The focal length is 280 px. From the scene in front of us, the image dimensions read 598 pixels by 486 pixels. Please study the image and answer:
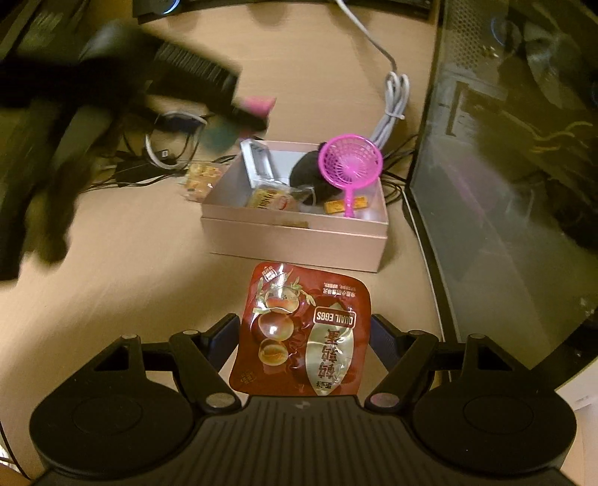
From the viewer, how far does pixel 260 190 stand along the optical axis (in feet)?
1.129

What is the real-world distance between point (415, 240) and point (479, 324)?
0.624 feet

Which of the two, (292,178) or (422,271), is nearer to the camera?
(422,271)

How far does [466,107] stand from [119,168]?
1.815ft

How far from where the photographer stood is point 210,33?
12.84 inches

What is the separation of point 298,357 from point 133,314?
0.731 feet

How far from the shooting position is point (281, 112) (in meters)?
0.421

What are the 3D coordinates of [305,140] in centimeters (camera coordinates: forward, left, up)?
(45.2, -0.4, 20.1)

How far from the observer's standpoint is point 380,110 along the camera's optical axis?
15.73 inches

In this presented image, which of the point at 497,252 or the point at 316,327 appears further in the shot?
the point at 497,252

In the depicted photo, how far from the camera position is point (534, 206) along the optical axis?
5.54 inches

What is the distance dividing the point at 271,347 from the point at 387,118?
0.380 metres

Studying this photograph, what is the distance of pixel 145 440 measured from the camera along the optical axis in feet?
0.127

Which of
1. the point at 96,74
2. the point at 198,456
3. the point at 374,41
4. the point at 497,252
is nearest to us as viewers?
the point at 198,456

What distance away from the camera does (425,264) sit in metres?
0.328

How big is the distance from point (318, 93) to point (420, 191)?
0.730ft

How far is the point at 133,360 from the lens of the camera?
0.066 m

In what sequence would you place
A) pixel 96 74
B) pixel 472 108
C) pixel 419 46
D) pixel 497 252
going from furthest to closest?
pixel 419 46, pixel 472 108, pixel 497 252, pixel 96 74

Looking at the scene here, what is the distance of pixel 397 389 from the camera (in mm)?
61

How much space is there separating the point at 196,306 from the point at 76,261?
212 mm

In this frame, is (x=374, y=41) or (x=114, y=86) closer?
(x=114, y=86)

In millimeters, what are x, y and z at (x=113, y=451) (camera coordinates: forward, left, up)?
(33, 35, -36)

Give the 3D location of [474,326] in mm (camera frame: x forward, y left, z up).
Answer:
(191, -138, -55)
